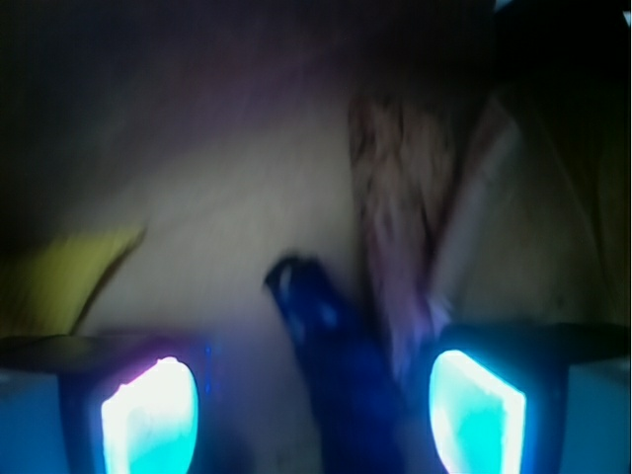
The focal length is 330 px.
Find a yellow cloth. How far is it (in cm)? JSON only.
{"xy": [49, 283], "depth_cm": 7.3}
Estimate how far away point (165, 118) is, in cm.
7.5
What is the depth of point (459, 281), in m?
0.076
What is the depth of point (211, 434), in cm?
7.3
